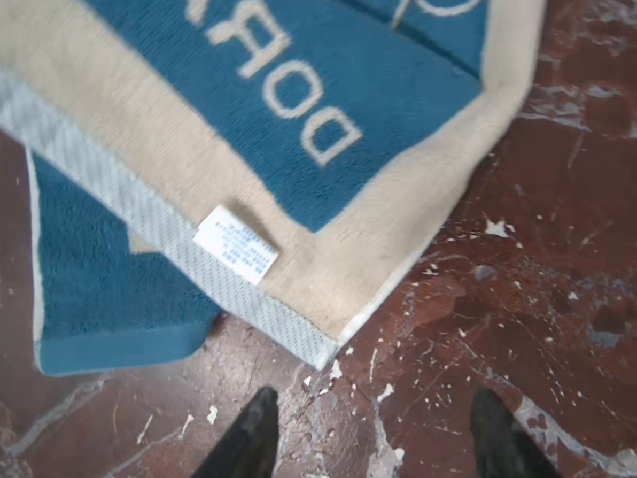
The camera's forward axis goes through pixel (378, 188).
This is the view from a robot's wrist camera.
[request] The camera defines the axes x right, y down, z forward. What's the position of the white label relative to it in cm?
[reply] (-6.6, 1.7, 16.4)
